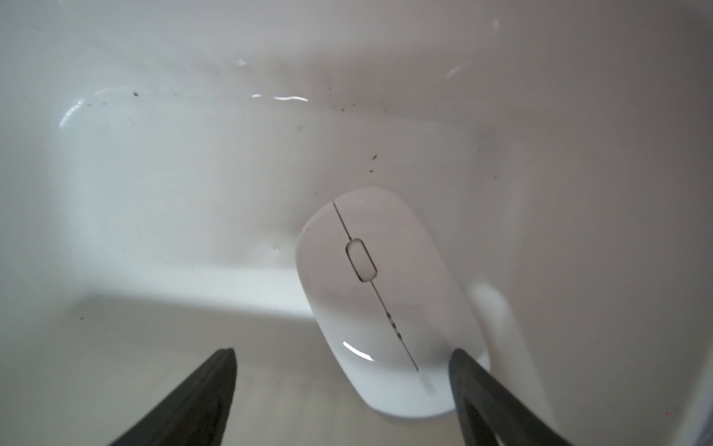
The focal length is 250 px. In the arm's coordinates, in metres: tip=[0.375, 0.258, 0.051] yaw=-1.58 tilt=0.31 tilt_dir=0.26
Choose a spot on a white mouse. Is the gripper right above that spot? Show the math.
White mouse: at (390, 305)
Where the gripper would land: (345, 348)
Gap right in the image: about 0.018 m
Gap up in the image: about 0.018 m
Image right, in the arm's axes = (cos(yaw), sin(yaw)) = (cos(-1.58), sin(-1.58)) = (-0.009, -1.000)
Image up, in the arm's axes = (-sin(yaw), cos(yaw)) = (1.000, -0.009)
Move = gap right * image right + gap up * image up = 0.018 * (-0.009, -1.000) + 0.018 * (1.000, -0.009) = (0.018, -0.018) m
Goal = tip + move = (0.375, 0.258) + (0.018, -0.018) = (0.393, 0.240) m
Length of the move = sqrt(0.018^2 + (-0.018)^2) = 0.025 m
Lined up (within 0.02 m)? 0.025 >= 0.02, so no
